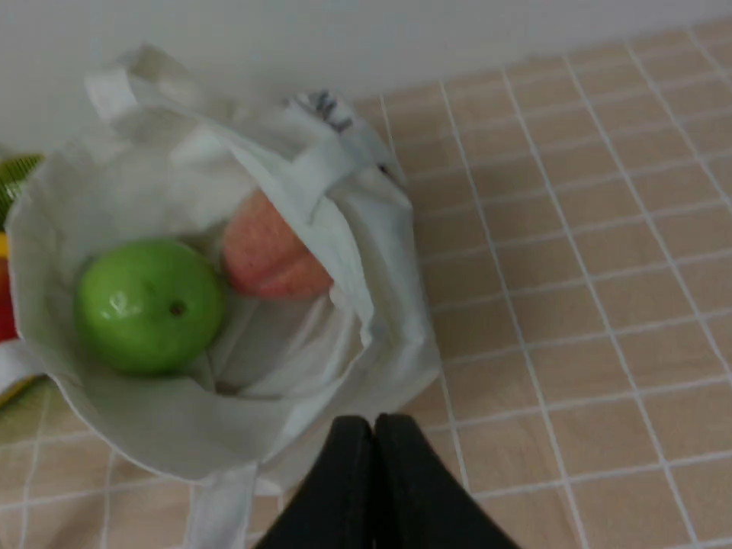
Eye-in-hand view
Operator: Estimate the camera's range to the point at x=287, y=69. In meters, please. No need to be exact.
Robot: 0.54
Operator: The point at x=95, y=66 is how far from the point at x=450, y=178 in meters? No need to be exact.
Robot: 0.28
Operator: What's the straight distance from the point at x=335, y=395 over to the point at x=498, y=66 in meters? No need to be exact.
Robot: 0.36
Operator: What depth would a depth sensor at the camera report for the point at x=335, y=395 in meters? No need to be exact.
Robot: 0.30
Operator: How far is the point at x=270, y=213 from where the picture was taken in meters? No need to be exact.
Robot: 0.38
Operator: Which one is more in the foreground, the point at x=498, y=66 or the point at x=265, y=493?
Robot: point at x=265, y=493
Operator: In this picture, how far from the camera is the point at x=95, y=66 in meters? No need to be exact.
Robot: 0.52
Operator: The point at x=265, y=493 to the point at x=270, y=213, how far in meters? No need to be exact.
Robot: 0.15
